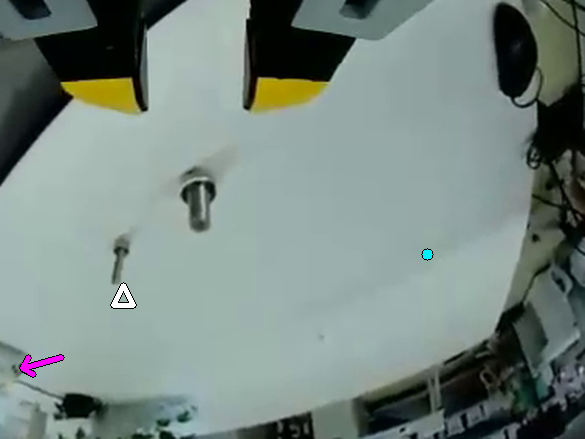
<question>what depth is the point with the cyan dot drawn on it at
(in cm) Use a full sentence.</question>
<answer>The camera is separated from the point with the cyan dot drawn on it by 51.0 centimetres.</answer>
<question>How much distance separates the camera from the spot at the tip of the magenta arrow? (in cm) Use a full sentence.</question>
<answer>Measured from the camera, the spot at the tip of the magenta arrow is 47.6 centimetres away.</answer>
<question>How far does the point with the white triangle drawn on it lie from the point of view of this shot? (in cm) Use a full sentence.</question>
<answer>From the lens, the point with the white triangle drawn on it is about 42.3 centimetres away.</answer>
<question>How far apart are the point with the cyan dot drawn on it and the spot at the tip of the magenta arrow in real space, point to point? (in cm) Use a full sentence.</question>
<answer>The spot at the tip of the magenta arrow lies at a distance from the point with the cyan dot drawn on it of about 84.4 centimetres.</answer>
